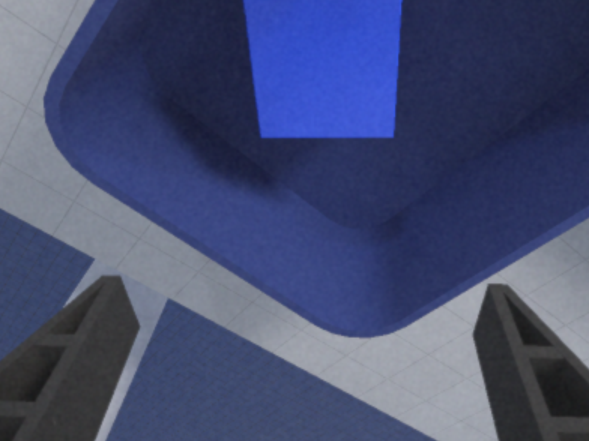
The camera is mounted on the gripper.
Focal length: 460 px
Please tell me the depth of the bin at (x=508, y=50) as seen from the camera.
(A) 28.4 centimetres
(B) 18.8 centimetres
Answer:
B
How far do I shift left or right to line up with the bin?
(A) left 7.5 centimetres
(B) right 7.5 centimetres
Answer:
B
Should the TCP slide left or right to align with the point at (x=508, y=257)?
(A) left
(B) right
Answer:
B
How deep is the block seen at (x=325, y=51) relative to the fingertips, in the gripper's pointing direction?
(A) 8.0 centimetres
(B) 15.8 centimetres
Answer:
A
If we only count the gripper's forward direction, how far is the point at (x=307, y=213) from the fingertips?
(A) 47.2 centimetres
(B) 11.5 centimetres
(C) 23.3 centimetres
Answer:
B
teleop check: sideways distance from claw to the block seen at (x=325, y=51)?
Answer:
right 0.2 centimetres
